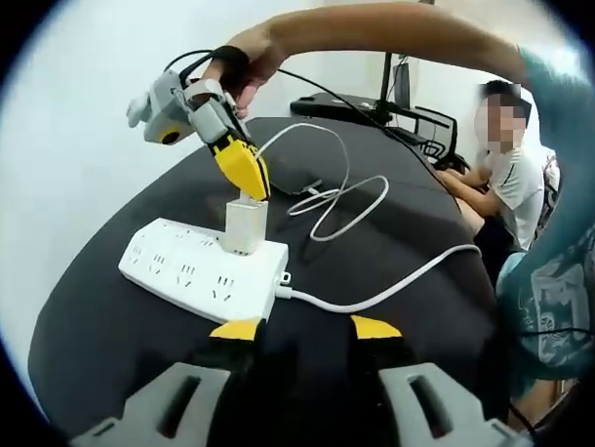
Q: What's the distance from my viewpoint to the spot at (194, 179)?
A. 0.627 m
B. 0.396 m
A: B
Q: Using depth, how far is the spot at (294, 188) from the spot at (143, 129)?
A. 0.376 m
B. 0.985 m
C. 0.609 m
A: A
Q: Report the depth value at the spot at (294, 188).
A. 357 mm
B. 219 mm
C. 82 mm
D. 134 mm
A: A
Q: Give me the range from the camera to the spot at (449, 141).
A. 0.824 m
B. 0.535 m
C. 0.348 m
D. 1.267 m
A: D
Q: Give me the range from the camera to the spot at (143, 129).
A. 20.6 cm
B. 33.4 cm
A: B
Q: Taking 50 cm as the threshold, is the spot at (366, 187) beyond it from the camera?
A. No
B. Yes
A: A
